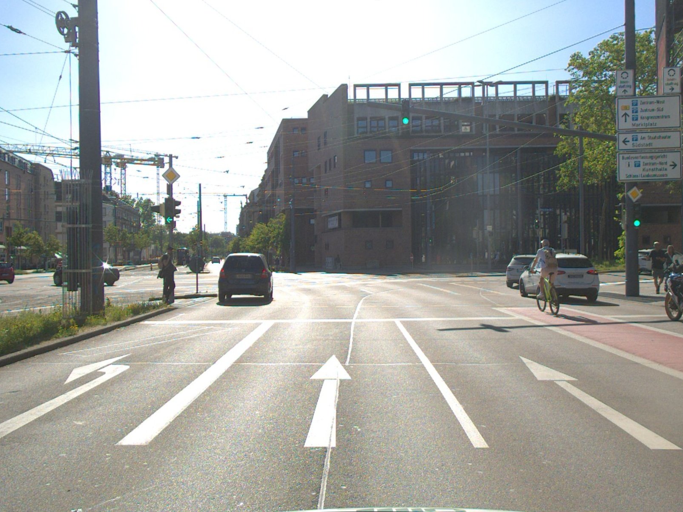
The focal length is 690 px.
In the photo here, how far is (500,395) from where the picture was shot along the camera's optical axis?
7.44m

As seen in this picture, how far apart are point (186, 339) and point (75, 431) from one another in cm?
634

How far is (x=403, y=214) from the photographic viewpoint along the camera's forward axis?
78563 mm

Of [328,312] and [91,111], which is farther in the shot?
[328,312]

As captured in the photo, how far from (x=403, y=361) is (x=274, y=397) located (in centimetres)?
293

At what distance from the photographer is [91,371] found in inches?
358

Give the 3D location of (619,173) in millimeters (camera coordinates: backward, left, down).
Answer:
(-24294, -9980, -2834)

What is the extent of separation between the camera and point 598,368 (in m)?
9.03

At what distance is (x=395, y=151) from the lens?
78572 mm

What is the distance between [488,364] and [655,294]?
1661 cm

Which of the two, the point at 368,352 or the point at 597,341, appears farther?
the point at 597,341

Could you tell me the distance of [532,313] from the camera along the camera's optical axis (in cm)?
1726

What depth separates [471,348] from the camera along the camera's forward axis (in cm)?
1107

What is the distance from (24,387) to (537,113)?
76.3 m

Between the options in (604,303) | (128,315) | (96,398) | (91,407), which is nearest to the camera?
(91,407)

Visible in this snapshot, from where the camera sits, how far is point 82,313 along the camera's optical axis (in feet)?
48.3

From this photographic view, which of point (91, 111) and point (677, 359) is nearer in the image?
point (677, 359)

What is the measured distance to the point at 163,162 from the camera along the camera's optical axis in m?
22.3

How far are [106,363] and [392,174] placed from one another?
70.3 meters

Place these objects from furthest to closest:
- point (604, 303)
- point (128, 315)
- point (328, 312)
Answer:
point (604, 303) → point (328, 312) → point (128, 315)

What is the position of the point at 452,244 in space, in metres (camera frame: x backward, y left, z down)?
(-76.68, -12.47, -1.24)

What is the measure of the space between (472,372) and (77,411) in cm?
474

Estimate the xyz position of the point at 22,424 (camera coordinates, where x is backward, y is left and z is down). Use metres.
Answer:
(-6.37, 2.87, 1.45)
